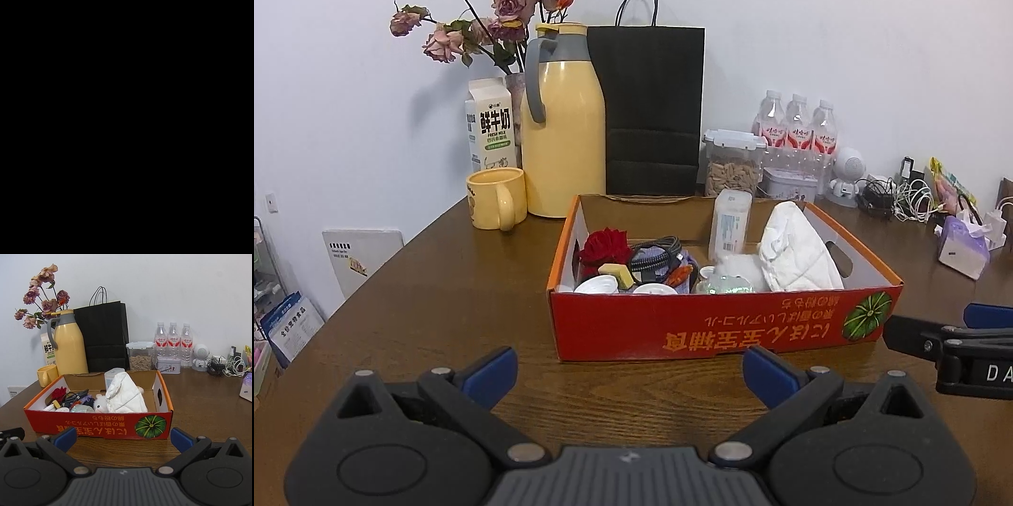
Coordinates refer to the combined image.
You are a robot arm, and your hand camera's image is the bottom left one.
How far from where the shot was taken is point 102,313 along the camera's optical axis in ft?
1.967

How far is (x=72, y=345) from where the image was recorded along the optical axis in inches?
21.68

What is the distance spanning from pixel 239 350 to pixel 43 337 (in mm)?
1043

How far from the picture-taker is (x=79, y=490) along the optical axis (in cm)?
3.8

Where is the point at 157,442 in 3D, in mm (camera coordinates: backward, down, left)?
(-262, 122, -63)

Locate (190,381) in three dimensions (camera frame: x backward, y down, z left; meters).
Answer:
(-0.526, 0.003, -0.252)

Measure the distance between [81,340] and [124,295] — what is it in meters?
0.319

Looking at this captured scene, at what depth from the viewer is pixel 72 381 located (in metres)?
0.480

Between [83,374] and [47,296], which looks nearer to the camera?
[83,374]

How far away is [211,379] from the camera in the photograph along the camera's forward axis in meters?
0.536

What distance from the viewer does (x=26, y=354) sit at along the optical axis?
884 millimetres

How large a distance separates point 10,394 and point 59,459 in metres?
1.522

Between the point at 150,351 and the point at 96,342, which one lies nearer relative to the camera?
the point at 150,351

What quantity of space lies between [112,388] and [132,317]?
1.633ft

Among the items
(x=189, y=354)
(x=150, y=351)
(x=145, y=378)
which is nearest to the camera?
(x=145, y=378)

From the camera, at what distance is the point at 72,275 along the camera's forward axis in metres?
0.625

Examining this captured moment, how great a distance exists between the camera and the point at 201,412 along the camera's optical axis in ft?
1.123
